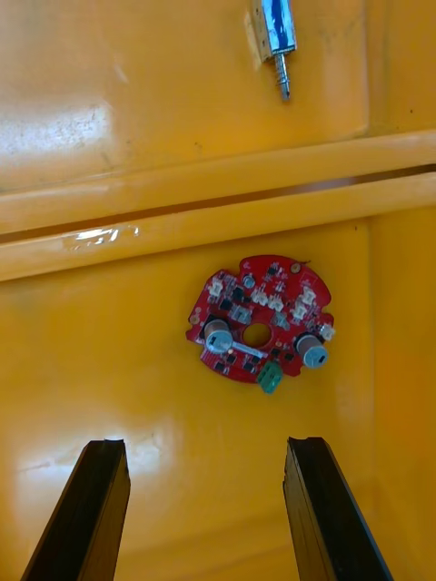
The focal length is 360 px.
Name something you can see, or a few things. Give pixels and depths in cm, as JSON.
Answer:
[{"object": "circuit board", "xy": [262, 318], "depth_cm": 22.7}]

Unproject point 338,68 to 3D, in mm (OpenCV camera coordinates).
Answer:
(76, -126, 208)

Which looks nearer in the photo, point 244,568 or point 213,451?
point 213,451

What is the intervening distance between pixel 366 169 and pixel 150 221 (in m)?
0.10

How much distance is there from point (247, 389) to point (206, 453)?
5.7 centimetres

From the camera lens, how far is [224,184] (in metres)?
0.15

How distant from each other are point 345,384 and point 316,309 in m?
0.07

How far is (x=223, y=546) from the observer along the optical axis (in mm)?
281

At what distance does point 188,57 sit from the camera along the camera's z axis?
0.19 meters

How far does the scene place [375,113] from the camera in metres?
0.21

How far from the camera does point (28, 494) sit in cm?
24.2

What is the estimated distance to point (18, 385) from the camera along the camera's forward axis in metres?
0.22

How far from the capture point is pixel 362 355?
0.850 ft

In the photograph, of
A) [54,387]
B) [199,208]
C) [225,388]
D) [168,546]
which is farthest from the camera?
[168,546]

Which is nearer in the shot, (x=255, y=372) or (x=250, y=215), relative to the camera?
(x=250, y=215)

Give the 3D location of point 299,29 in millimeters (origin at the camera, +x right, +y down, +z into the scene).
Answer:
(51, -143, 200)

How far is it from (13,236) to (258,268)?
0.13 m

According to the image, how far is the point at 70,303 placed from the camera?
21.5cm
